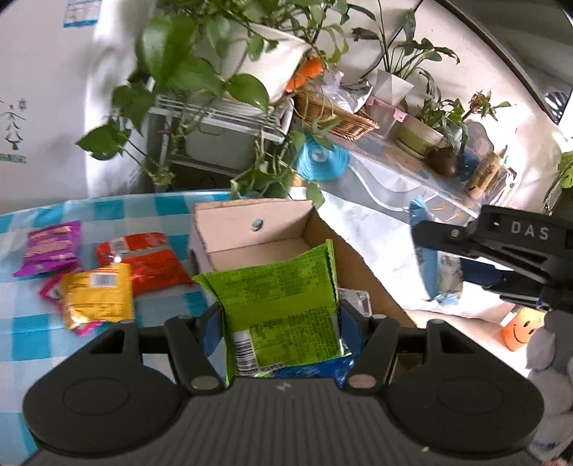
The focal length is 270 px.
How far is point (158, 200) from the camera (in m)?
0.421
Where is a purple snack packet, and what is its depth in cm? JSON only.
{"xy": [64, 235], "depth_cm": 24.9}
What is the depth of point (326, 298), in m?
0.129
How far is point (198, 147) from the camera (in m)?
0.619
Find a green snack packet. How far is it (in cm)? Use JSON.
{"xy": [281, 309], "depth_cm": 12.6}
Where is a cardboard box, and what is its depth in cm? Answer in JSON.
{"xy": [231, 235], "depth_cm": 34.4}
